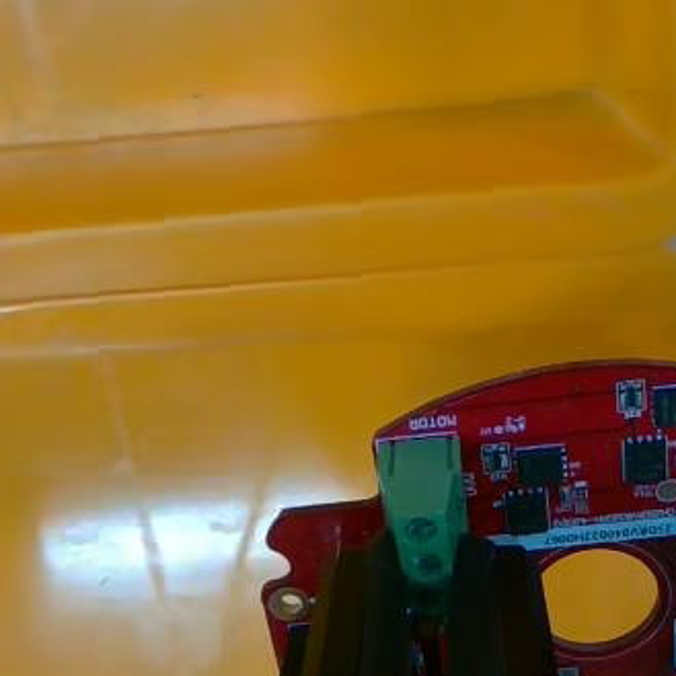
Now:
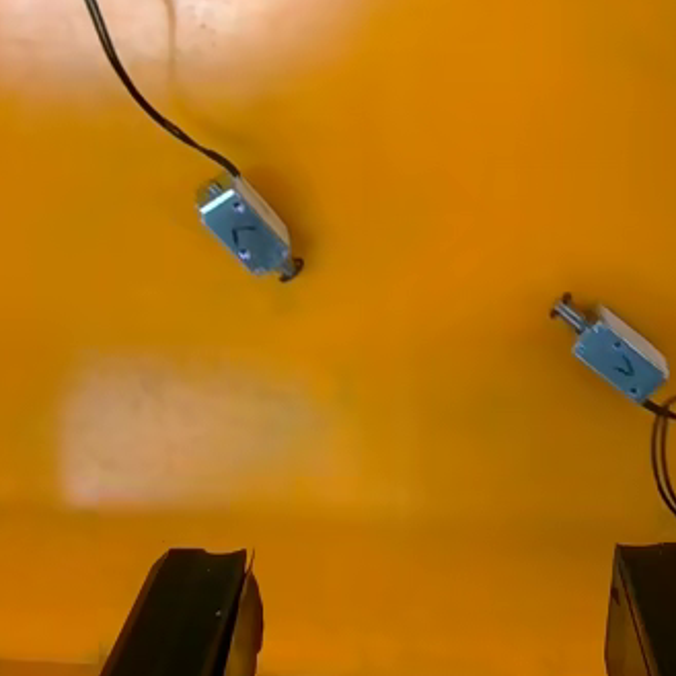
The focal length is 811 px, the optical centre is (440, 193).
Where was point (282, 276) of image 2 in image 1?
out of view
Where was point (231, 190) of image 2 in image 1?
out of view
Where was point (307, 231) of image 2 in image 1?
out of view
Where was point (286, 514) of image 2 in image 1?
out of view
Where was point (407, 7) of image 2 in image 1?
out of view
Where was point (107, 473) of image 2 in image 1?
out of view
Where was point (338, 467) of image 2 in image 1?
out of view
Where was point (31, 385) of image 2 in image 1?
out of view
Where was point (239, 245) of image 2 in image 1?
out of view
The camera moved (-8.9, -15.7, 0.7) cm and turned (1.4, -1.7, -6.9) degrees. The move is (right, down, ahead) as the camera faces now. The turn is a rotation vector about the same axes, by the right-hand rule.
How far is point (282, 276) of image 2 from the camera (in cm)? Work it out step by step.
Same point in image 1: out of view, so can't triangulate
Estimated depth ≈ 18.3 cm
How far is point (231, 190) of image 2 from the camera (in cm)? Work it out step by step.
Same point in image 1: out of view, so can't triangulate
Estimated depth ≈ 16.7 cm
